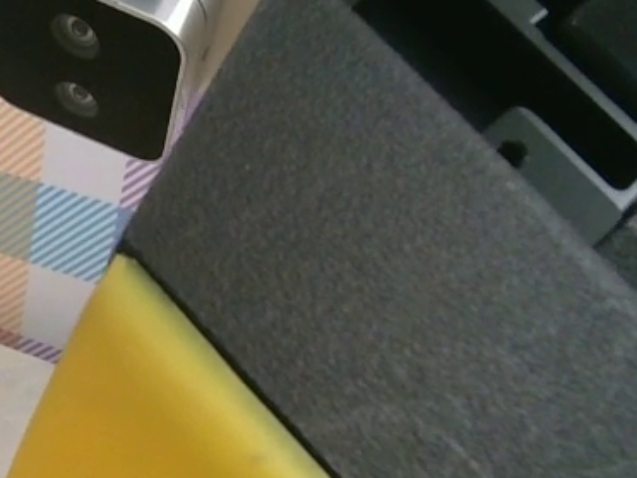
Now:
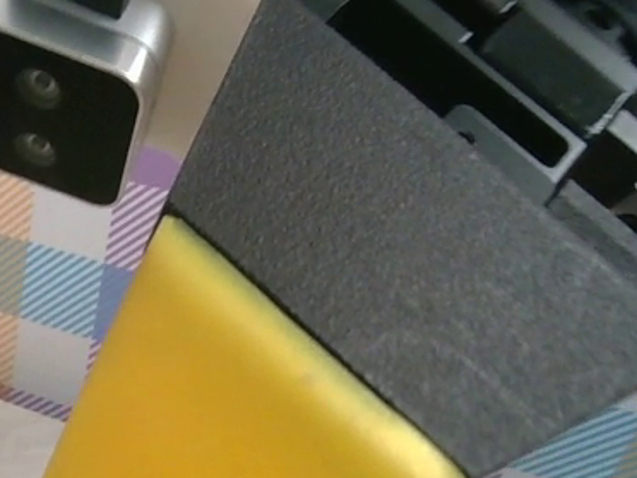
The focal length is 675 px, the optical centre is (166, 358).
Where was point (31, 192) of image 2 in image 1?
[43, 131]
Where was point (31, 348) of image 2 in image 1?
[41, 295]
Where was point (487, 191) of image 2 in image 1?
moved
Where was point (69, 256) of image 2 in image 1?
[82, 198]
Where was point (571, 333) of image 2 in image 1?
moved
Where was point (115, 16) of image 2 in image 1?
moved
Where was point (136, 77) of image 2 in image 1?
moved
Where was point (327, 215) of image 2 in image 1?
moved
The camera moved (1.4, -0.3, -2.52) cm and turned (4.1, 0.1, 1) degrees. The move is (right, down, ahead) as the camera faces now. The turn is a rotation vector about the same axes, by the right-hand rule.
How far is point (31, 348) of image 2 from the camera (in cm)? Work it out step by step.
Same point in image 1: (41, 295)
Lens distortion: small
Corrected for the turn = (41, 295) rotated by (-4.1, -0.1, -1) degrees = (40, 346)
Parallax in x = 40 - 31 = 9 px, too small to triangulate
Depth by eye ≈ 76.8 cm
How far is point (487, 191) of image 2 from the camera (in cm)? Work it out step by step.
Same point in image 1: it moved, so can't triangulate
Depth by eye ≈ 6.6 cm
